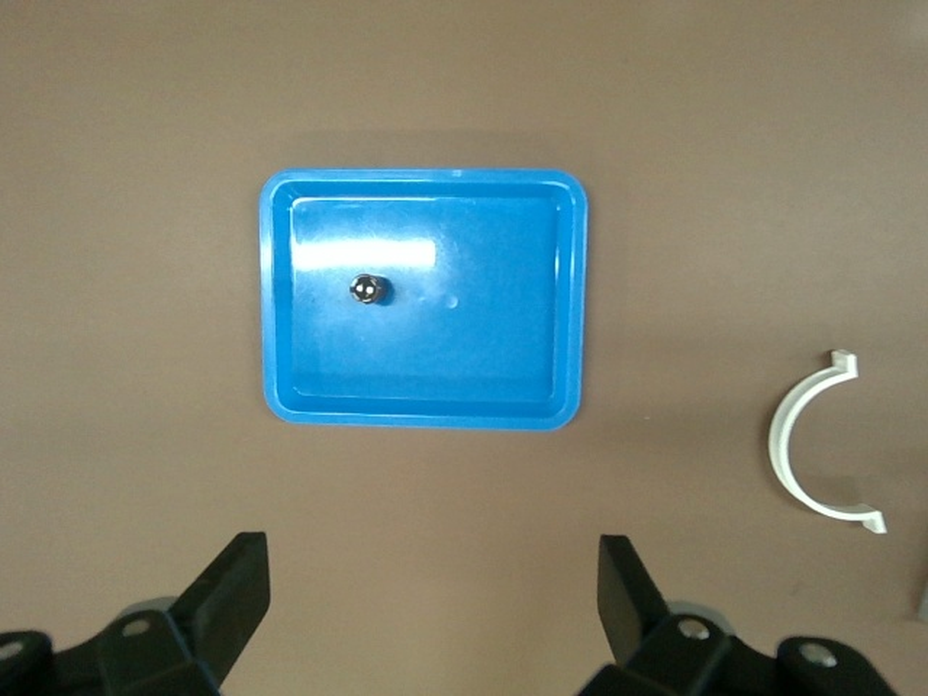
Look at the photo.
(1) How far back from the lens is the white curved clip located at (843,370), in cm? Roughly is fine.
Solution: About 57cm.
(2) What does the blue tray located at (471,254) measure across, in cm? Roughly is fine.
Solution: About 33cm.
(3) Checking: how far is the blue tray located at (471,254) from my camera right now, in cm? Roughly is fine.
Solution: About 60cm.
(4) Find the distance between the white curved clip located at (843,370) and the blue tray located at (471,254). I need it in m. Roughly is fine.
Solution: About 0.40m.
